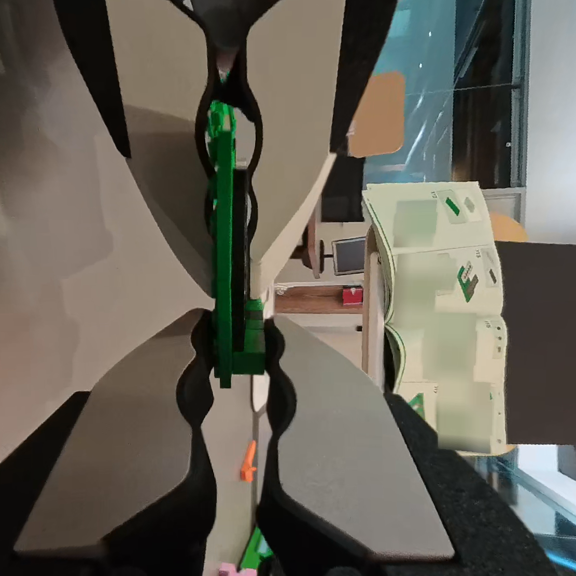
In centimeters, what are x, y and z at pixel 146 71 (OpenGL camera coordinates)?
(-4.1, 5.9, -12.4)

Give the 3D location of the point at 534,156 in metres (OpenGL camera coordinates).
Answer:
(2.059, 1.060, -4.114)

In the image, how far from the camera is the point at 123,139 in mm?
128

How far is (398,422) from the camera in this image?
0.284 ft

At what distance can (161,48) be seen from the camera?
0.404 feet

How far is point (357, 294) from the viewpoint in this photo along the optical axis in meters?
2.647

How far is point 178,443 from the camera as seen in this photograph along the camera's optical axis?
0.075 meters

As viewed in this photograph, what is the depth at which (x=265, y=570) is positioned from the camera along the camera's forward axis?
0.424 metres

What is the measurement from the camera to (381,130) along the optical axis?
6.733 ft

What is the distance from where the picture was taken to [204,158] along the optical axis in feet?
0.442

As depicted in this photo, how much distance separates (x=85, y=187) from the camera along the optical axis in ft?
0.591

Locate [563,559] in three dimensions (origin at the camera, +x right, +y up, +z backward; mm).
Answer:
(2217, -2241, -3388)

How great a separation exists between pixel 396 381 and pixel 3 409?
480mm
